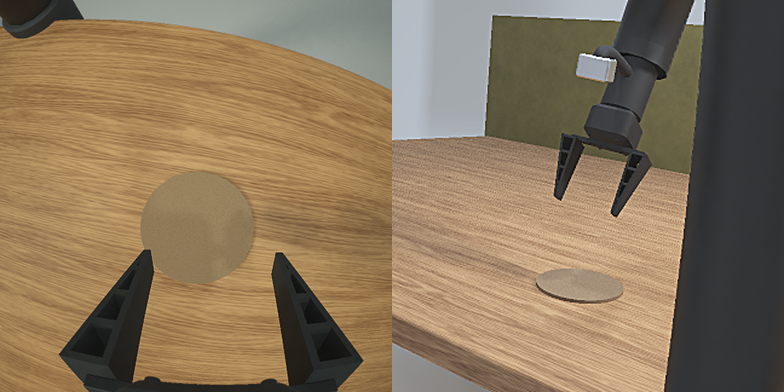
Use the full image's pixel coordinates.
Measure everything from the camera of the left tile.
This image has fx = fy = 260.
If I wanted my jaws lined up with the coaster near (196,227), how far would I slide sideways (cm)?
Answer: Left 1.5 centimeters.
how far ahead along the gripper direction is the coaster near (196,227)
Report lengths in cm.
Answer: 8.3 centimeters.
